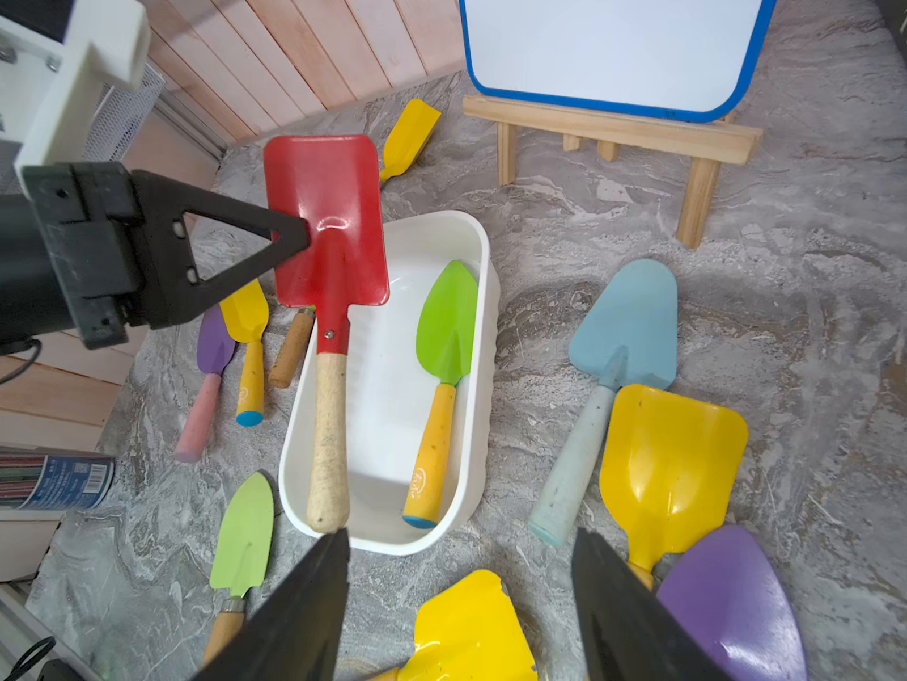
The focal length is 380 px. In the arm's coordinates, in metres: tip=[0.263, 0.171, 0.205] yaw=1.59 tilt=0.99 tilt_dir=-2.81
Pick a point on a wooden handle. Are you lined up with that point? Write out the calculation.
Wooden handle: at (330, 436)
Where the gripper would land if lowered vertically: (591, 542)
Offset right in the image ≈ -0.104 m
Offset up in the image ≈ 0.047 m
Image right, in the arm's axes = (cos(yaw), sin(yaw)) = (cos(1.59), sin(1.59)) = (-0.019, 1.000)
Image up, in the arm's axes = (-sin(yaw), cos(yaw)) = (-1.000, -0.019)
Move = offset right × image right + offset up × image up = -0.104 × (-0.019, 1.000) + 0.047 × (-1.000, -0.019) = (-0.045, -0.105) m
Goal = tip + move = (0.263, 0.171) + (-0.045, -0.105) = (0.218, 0.066) m
Distance to move = √((-0.045)² + (-0.105)²) = 0.114 m
Lined up (within 0.02 m)? 0.114 ≥ 0.02, so no
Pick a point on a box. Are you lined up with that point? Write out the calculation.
Box: at (389, 424)
Where the gripper would land if lowered vertically: (591, 542)
Offset right in the image ≈ -0.166 m
Offset up in the image ≈ 0.088 m
Image right, in the arm's axes = (cos(yaw), sin(yaw)) = (cos(1.59), sin(1.59)) = (-0.019, 1.000)
Image up, in the arm's axes = (-sin(yaw), cos(yaw)) = (-1.000, -0.019)
Move = offset right × image right + offset up × image up = -0.166 × (-0.019, 1.000) + 0.088 × (-1.000, -0.019) = (-0.085, -0.168) m
Goal = tip + move = (0.263, 0.171) + (-0.085, -0.168) = (0.178, 0.003) m
Distance to move = √((-0.085)² + (-0.168)²) = 0.188 m
Lined up (within 0.02 m)? 0.188 ≥ 0.02, so no
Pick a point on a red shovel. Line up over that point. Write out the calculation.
Red shovel: at (327, 236)
Where the gripper would land if lowered vertically: (591, 542)
Offset right in the image ≈ -0.104 m
Offset up in the image ≈ 0.150 m
Image right, in the arm's axes = (cos(yaw), sin(yaw)) = (cos(1.59), sin(1.59)) = (-0.019, 1.000)
Image up, in the arm's axes = (-sin(yaw), cos(yaw)) = (-1.000, -0.019)
Move = offset right × image right + offset up × image up = -0.104 × (-0.019, 1.000) + 0.150 × (-1.000, -0.019) = (-0.148, -0.107) m
Goal = tip + move = (0.263, 0.171) + (-0.148, -0.107) = (0.115, 0.064) m
Distance to move = √((-0.148)² + (-0.107)²) = 0.183 m
Lined up before moving (within 0.02 m)? 0.183 ≥ 0.02, so no
